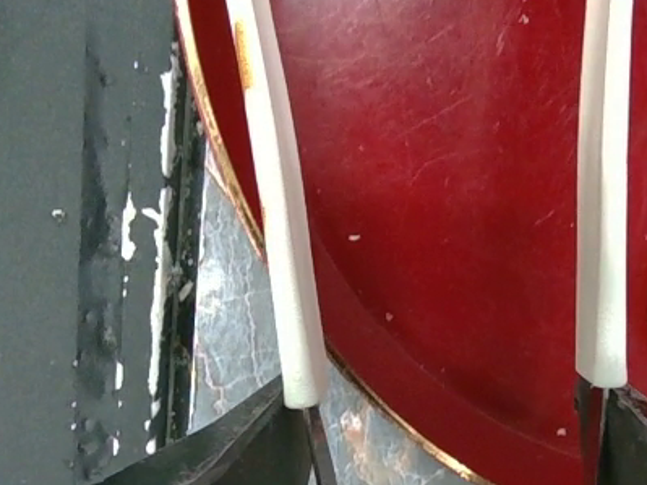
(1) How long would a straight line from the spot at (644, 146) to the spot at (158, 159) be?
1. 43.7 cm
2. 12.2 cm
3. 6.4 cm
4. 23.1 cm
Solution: 2.
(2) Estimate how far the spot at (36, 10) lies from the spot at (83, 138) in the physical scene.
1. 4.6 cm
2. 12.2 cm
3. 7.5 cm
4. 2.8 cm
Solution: 4.
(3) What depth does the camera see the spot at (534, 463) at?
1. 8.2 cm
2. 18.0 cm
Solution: 2.
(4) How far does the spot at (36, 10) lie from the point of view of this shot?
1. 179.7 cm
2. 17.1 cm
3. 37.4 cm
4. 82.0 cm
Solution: 2.
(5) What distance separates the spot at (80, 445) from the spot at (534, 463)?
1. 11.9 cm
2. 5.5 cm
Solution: 1.
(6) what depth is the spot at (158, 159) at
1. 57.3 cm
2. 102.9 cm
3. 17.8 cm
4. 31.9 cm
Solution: 3.
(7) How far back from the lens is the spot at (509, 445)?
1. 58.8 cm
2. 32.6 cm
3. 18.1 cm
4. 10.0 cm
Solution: 3.
